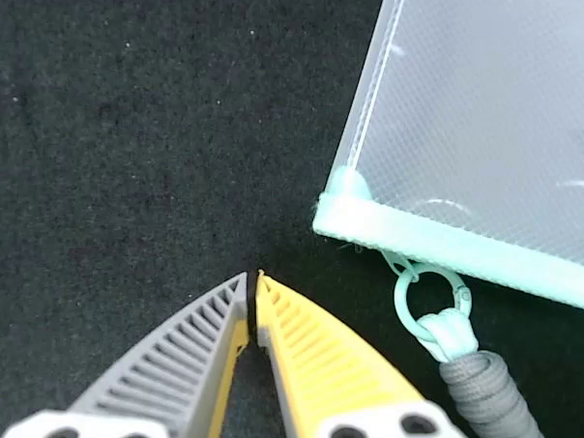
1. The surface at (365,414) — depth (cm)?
approximately 7.6 cm
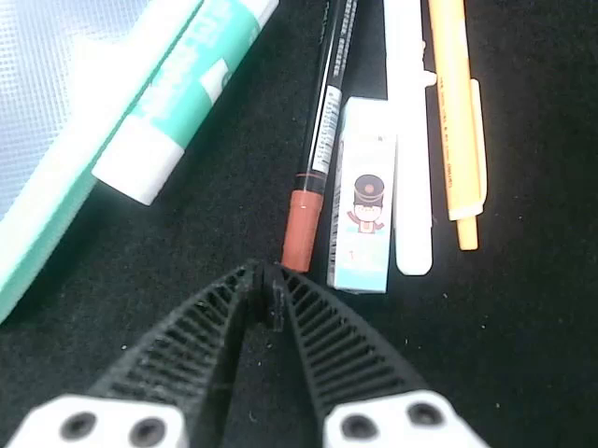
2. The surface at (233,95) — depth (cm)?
approximately 14.7 cm
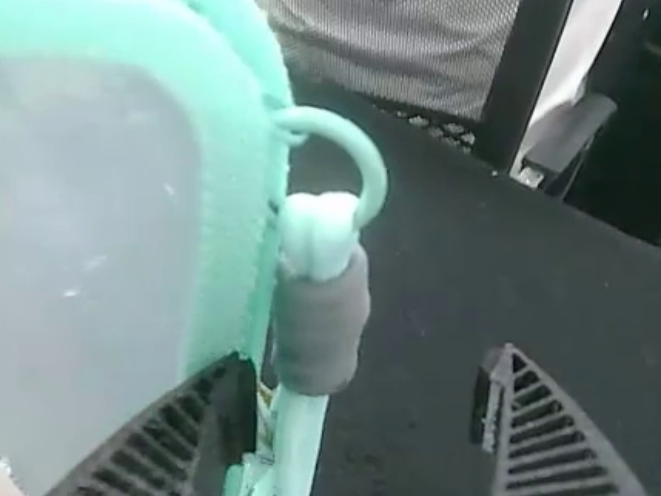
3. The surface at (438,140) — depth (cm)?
approximately 44.8 cm
